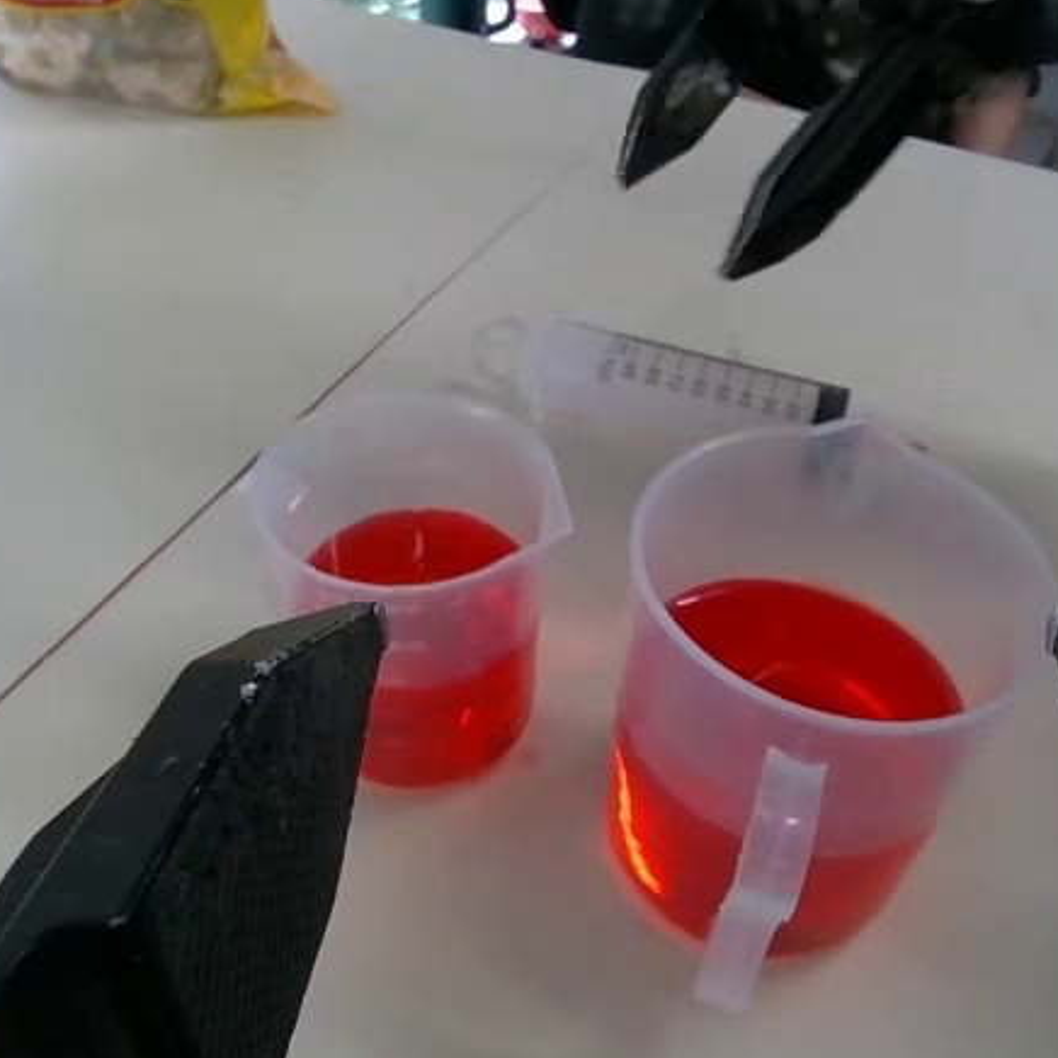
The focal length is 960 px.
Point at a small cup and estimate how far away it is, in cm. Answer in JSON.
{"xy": [411, 607], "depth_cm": 21.6}
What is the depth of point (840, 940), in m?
0.246
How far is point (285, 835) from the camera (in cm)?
7.4
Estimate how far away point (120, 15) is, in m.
0.509
